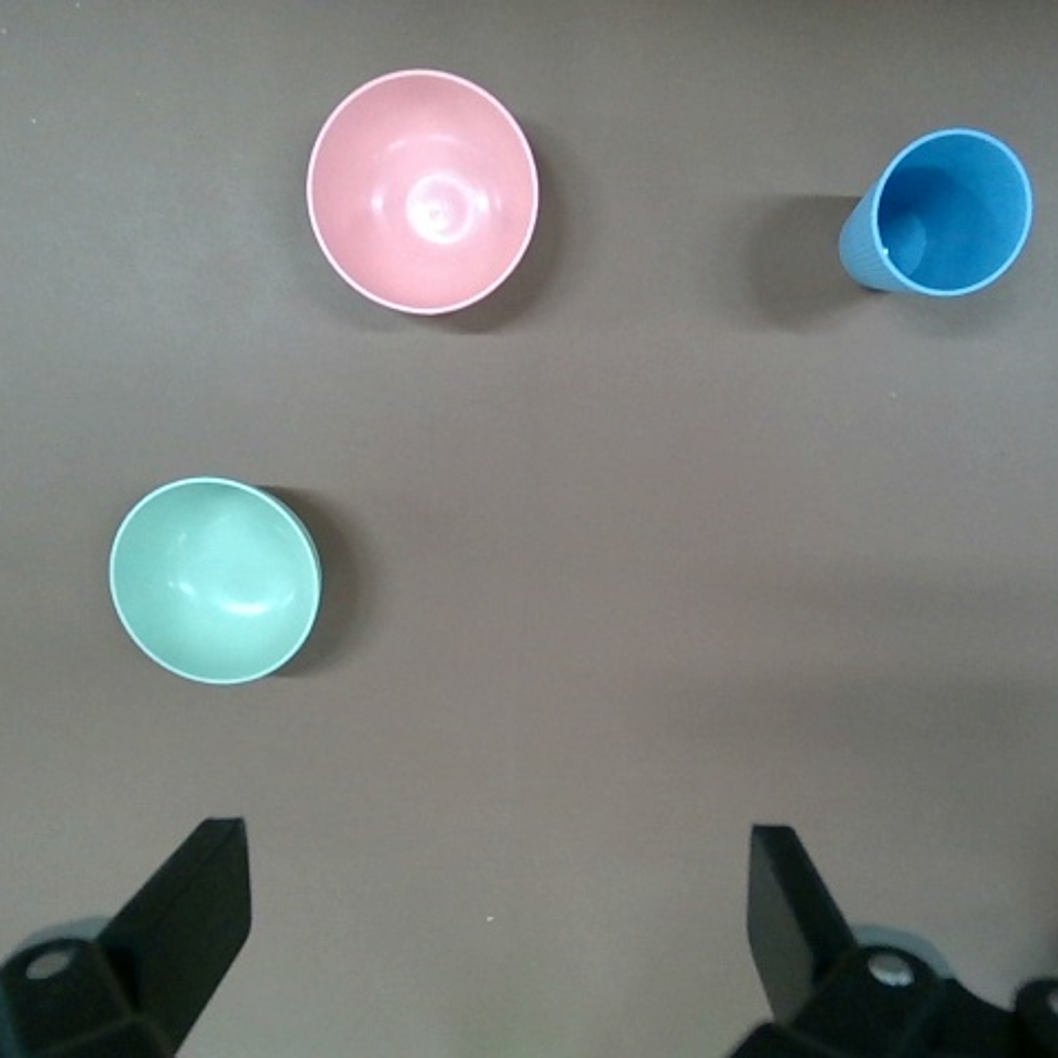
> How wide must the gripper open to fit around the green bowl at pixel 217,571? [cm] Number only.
13
